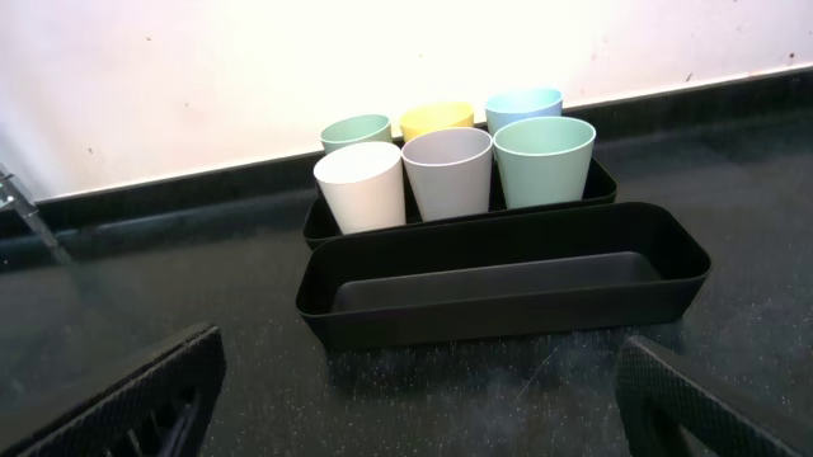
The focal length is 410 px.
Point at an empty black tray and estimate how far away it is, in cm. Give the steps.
Position in the image: (510, 316)
Edge pixels: (299, 291), (708, 257)
Size in the image = sqrt((708 - 299)**2 + (291 - 257)**2) = 410 px
Actual size ~ 26.5 cm
Distance from the camera = focal length * actual size / size in the image = 410 * 26.5 / 410 = 26.5 cm
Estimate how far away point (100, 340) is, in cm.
34.7
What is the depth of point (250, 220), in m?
0.48
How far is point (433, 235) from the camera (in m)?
0.32
